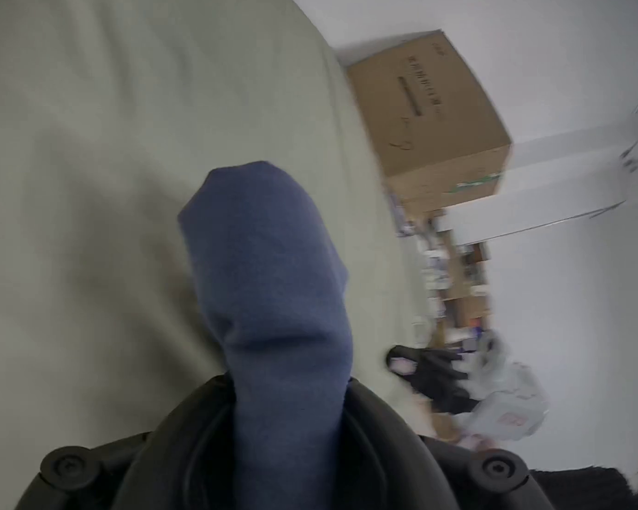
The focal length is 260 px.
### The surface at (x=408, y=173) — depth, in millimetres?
856 millimetres or so.

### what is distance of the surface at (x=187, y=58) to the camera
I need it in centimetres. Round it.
It's about 18 centimetres away.

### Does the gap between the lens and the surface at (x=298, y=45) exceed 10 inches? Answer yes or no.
yes

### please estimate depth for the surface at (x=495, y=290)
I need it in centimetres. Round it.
The depth is 260 centimetres.

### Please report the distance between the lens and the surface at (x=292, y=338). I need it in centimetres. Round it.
Its depth is about 7 centimetres.

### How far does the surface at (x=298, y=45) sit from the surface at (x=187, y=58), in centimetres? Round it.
Roughly 44 centimetres.

